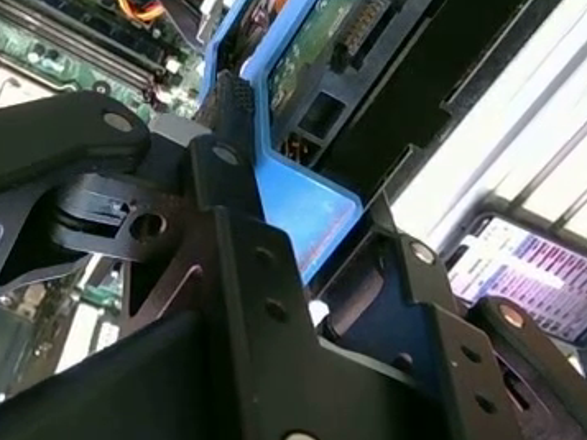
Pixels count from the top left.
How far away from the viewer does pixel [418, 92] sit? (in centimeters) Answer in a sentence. From the viewpoint of this photo, pixel [418, 92] is 13.4 cm away.
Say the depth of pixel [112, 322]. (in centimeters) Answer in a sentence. Pixel [112, 322] appears at a camera distance of 49.1 cm.
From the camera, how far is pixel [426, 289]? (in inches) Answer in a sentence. From the viewpoint of this photo, pixel [426, 289] is 4.6 in away.
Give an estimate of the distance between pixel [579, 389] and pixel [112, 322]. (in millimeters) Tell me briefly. Straight-line distance, pixel [579, 389] to pixel [112, 322]: 425 mm.
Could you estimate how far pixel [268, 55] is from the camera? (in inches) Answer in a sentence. The camera is separated from pixel [268, 55] by 6.0 in.
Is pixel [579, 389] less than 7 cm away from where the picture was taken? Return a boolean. False
